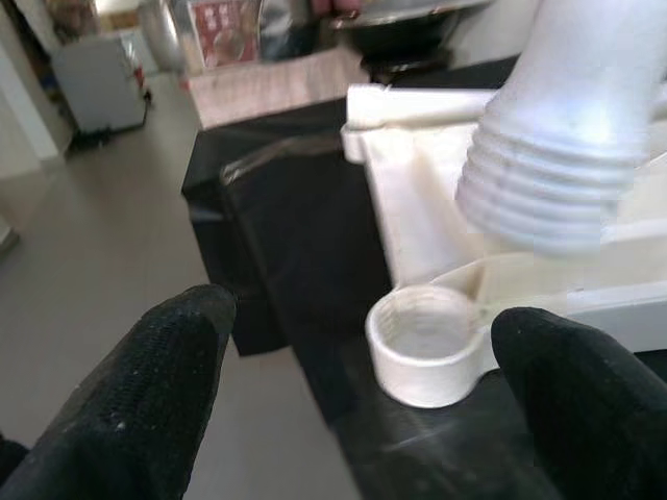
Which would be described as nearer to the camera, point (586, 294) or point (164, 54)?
point (586, 294)

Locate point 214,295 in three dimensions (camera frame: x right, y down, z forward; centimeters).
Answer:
(-2.7, 1.0, 9.2)

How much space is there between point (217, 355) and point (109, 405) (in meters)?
0.029

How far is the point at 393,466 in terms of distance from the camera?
18.1cm

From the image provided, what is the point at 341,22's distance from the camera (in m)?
0.977

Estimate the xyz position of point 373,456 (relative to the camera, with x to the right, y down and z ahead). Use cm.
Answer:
(1.5, 9.0, 18.5)

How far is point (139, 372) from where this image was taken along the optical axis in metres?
0.064

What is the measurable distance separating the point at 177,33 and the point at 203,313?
1144mm

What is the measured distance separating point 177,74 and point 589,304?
1160mm

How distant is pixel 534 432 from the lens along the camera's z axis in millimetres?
85

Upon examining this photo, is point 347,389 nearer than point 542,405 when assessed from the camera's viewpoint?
No

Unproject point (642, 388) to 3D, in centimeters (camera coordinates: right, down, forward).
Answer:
(4.5, 2.0, 6.3)

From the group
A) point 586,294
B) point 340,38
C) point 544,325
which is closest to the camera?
point 544,325

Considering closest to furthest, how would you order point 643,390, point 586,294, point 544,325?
1. point 643,390
2. point 544,325
3. point 586,294

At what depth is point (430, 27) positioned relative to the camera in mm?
959

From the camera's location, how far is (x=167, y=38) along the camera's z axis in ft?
3.497

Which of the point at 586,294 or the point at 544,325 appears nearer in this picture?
the point at 544,325

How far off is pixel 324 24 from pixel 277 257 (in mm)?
1022

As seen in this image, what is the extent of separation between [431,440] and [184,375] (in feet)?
0.481

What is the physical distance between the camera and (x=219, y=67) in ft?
3.496

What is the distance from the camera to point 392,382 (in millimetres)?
188

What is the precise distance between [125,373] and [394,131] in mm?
405

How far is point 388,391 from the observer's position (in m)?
0.199
